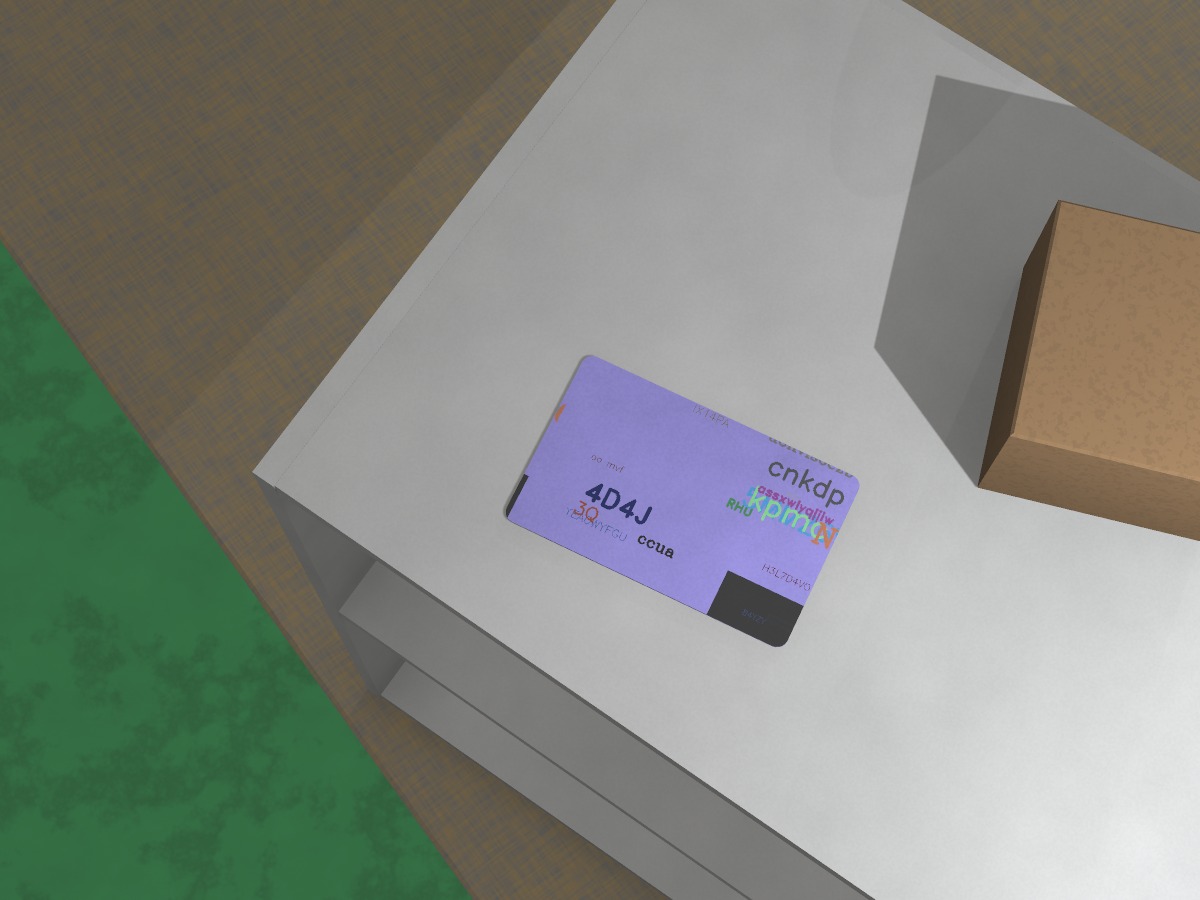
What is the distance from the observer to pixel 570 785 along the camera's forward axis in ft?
2.962

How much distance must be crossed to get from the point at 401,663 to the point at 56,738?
2.837 feet

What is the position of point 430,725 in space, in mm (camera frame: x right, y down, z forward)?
(-71, 116, 910)

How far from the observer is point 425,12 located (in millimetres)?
1015

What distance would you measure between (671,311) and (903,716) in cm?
13.2

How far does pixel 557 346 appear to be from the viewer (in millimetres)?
617

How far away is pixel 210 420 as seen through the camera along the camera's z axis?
95.6 centimetres

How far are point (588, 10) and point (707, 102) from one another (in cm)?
39.1

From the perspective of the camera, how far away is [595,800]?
2.956ft

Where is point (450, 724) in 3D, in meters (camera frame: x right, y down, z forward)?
(-0.063, 0.115, 0.910)

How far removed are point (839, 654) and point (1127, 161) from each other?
0.172 meters

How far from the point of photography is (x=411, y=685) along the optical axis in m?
0.915

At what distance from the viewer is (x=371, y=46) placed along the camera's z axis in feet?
3.312

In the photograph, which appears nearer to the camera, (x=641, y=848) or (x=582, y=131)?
(x=582, y=131)

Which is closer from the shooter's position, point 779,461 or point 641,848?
point 779,461

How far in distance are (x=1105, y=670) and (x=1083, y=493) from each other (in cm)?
4.9

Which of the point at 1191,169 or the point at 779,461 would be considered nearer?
the point at 779,461

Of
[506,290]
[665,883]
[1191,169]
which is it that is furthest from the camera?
[1191,169]

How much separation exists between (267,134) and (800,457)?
466 millimetres

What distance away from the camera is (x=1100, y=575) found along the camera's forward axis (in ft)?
1.964

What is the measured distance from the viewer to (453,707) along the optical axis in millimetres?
912

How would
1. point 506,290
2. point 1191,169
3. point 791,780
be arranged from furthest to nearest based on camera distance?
1. point 1191,169
2. point 506,290
3. point 791,780

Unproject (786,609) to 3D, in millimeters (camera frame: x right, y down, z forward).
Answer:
(51, 44, 595)
